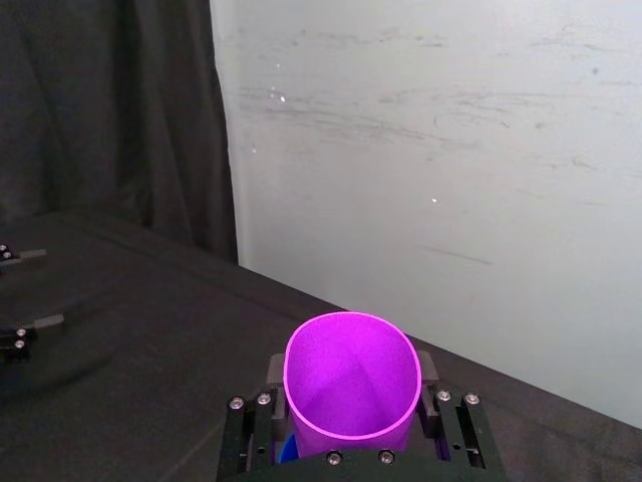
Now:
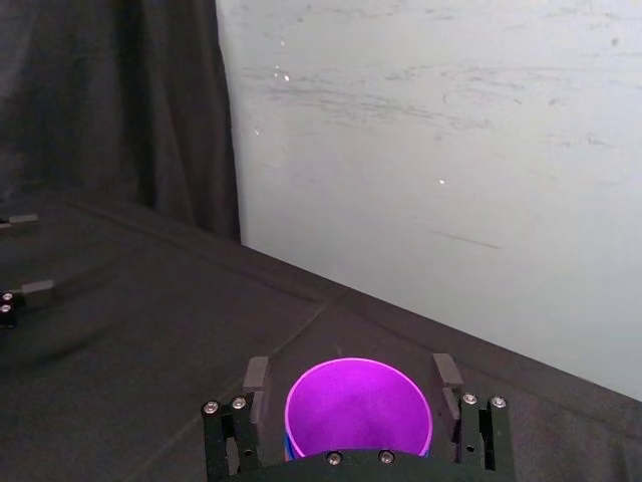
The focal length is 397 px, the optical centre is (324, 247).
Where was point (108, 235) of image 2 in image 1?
[110, 257]
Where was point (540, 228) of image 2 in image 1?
[529, 245]
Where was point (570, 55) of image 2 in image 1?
[553, 82]
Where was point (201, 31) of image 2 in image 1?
[198, 54]
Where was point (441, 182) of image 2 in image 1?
[434, 200]
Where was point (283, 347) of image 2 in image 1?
hidden
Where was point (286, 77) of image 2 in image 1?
[282, 98]
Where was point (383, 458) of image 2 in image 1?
on the gripper
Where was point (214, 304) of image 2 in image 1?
[214, 328]
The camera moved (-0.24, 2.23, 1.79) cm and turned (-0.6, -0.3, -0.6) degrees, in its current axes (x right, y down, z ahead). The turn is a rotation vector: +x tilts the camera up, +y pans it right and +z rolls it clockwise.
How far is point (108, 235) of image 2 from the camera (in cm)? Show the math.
Match in image 1: (110, 257)
Lens distortion: small
Without the rotation = (110, 257) rotated by (0.6, 0.3, 0.6) degrees = (113, 251)
Shift in y = 251 - 235 = 16 px
Pixels from centre = 251 - 247 = 4 px
Depth = (focal length × move down - pixels from centre × move ahead) / shift = (397 × 2.23 - 4 × 1.79) / 16 = (885.31 - 7.16) / 16 = 878.15 / 16 = 54.9 cm
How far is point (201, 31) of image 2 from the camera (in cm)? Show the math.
Match in image 1: (198, 54)
Lens distortion: small
Without the rotation = (198, 54) rotated by (0.6, 0.3, 0.6) degrees = (202, 48)
Shift in y = 48 - 31 = 17 px
Pixels from centre = 48 - 247 = -199 px
Depth = (focal length × move down - pixels from centre × move ahead) / shift = (397 × 2.23 - (-199) × 1.79) / 17 = (885.31 - (-356.21)) / 17 = 1241.52 / 17 = 73.0 cm
